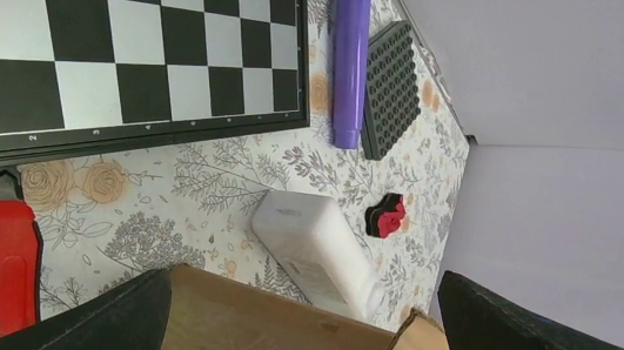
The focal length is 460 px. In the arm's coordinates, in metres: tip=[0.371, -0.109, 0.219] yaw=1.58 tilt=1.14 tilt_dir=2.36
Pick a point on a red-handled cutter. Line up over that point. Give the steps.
Red-handled cutter: pixel (6, 237)
Going straight down, the gripper lands at: (26, 227)
Gap right in the picture ≈ -0.010 m
Gap up in the picture ≈ -0.005 m
Picture right, in the arm's axes = (cos(yaw), sin(yaw)) = (cos(1.58), sin(1.58)) = (-0.009, 1.000)
Picture up, in the arm's axes = (-sin(yaw), cos(yaw)) = (-1.000, -0.009)
Move = gap right × picture right + gap up × picture up = -0.010 × (-0.009, 1.000) + (-0.005) × (-1.000, -0.009) = (0.005, -0.010) m
Target = tip + move = (0.371, -0.109) + (0.005, -0.010) = (0.376, -0.119) m
Distance to move = √(0.005² + (-0.010)²) = 0.011 m
Lined up before moving (within 0.02 m)? 0.011 < 0.02, so yes
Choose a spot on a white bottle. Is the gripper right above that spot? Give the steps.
White bottle: pixel (303, 229)
Going straight down, the gripper lands at: (26, 227)
Gap right in the picture ≈ 0.191 m
Gap up in the picture ≈ -0.026 m
Picture right, in the arm's axes = (cos(yaw), sin(yaw)) = (cos(1.58), sin(1.58)) = (-0.009, 1.000)
Picture up, in the arm's axes = (-sin(yaw), cos(yaw)) = (-1.000, -0.009)
Move = gap right × picture right + gap up × picture up = 0.191 × (-0.009, 1.000) + (-0.026) × (-1.000, -0.009) = (0.024, 0.191) m
Target = tip + move = (0.371, -0.109) + (0.024, 0.191) = (0.395, 0.082) m
Distance to move = √(0.024² + 0.191²) = 0.193 m
Lined up (within 0.02 m)? 0.193 ≥ 0.02, so no
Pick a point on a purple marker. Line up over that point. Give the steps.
Purple marker: pixel (350, 61)
Going straight down, the gripper lands at: (26, 227)
Gap right in the picture ≈ 0.313 m
Gap up in the picture ≈ 0.126 m
Picture right, in the arm's axes = (cos(yaw), sin(yaw)) = (cos(1.58), sin(1.58)) = (-0.009, 1.000)
Picture up, in the arm's axes = (-sin(yaw), cos(yaw)) = (-1.000, -0.009)
Move = gap right × picture right + gap up × picture up = 0.313 × (-0.009, 1.000) + 0.126 × (-1.000, -0.009) = (-0.129, 0.312) m
Target = tip + move = (0.371, -0.109) + (-0.129, 0.312) = (0.242, 0.203) m
Distance to move = √((-0.129)² + 0.312²) = 0.338 m
Lined up before moving (within 0.02 m)? 0.338 ≥ 0.02, so no
